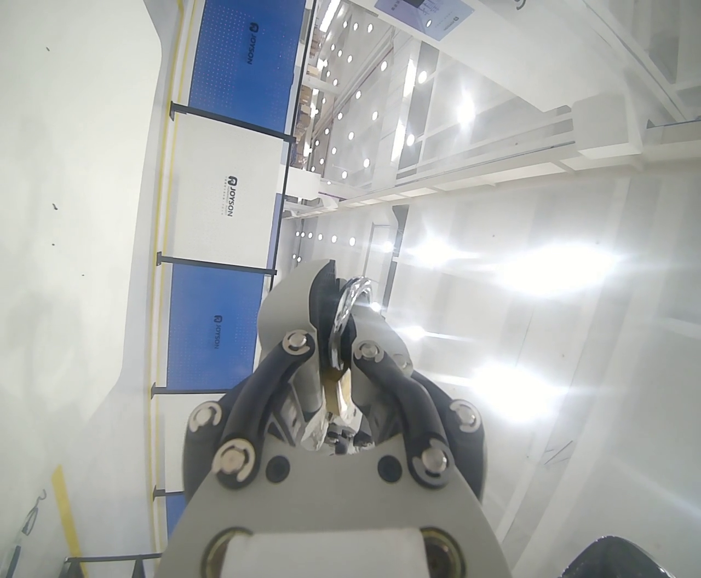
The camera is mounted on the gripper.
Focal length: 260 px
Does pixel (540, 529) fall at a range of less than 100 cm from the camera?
no
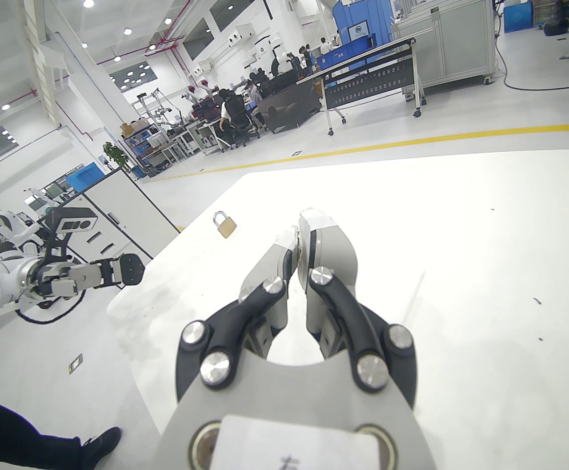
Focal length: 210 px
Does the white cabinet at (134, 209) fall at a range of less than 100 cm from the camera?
no
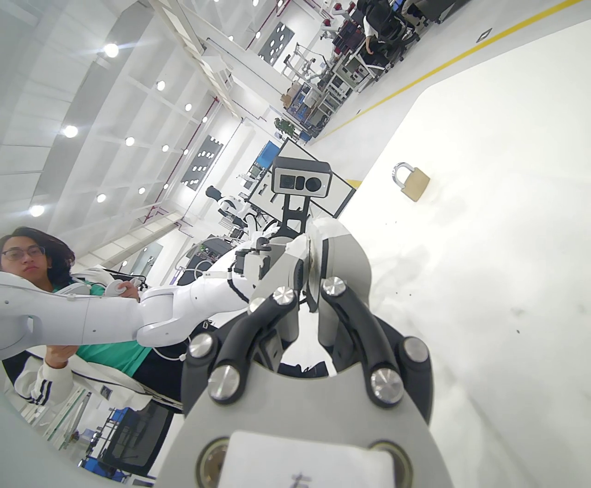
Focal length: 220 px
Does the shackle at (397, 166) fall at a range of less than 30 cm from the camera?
no
